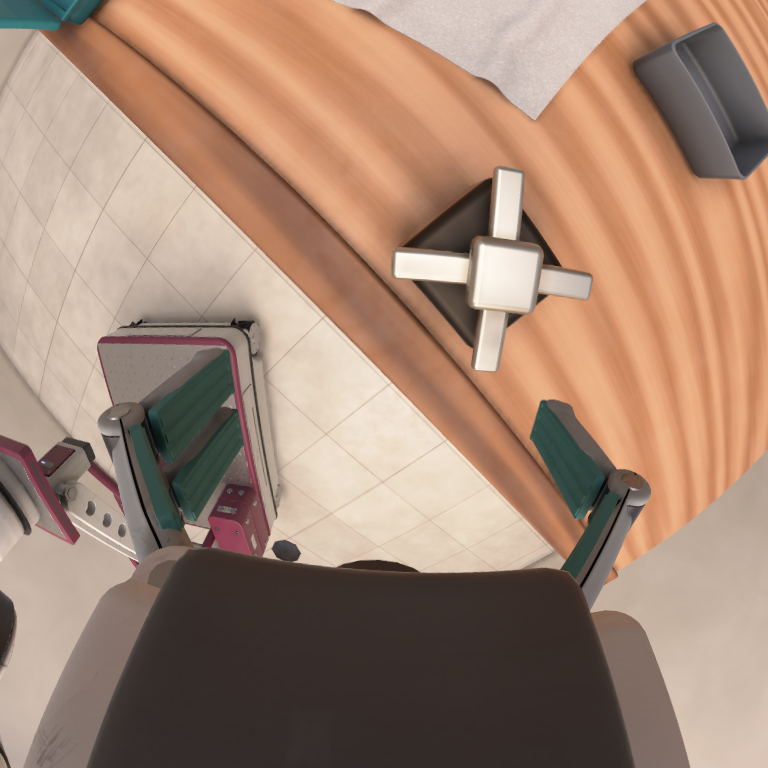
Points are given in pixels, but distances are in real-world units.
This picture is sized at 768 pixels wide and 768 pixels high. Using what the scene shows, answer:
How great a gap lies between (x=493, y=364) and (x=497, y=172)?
0.10m

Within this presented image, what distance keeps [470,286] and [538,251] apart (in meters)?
0.04

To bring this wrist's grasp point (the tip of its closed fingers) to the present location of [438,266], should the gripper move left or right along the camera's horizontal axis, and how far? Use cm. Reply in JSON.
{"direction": "right", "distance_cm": 2.6}

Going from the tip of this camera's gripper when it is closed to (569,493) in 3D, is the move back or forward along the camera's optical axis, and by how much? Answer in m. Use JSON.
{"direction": "back", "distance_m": 0.035}

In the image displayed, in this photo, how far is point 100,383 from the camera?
1.18m

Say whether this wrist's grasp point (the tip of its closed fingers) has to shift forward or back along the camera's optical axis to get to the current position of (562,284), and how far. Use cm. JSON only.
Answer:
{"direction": "forward", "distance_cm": 2.9}

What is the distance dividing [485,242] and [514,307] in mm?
34

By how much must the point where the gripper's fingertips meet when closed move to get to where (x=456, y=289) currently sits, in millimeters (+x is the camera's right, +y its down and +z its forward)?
(41, -64, 59)

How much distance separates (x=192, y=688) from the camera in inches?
0.46

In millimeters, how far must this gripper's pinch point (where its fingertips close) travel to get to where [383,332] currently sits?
138

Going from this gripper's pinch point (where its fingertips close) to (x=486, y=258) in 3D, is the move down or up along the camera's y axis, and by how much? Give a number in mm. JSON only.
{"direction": "up", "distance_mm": 67}

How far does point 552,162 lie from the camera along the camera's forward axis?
0.663ft

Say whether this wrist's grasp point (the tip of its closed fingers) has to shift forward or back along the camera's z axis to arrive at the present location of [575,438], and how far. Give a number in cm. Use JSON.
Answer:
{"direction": "back", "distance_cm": 3.0}

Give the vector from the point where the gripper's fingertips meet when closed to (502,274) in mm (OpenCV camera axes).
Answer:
(54, -61, 18)

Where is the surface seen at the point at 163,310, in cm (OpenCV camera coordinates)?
(-77.0, -25.7, 103.2)

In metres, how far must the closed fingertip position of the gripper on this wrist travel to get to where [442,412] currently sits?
0.17

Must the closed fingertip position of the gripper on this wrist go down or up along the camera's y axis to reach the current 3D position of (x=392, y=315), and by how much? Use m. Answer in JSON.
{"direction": "up", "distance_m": 0.061}

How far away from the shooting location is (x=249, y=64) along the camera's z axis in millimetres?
172

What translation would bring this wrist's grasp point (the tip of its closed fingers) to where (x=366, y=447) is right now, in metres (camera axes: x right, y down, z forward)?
(-0.064, 0.220, 1.114)

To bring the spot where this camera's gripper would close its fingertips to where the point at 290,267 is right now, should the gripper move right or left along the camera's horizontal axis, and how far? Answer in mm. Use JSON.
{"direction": "left", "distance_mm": 69}
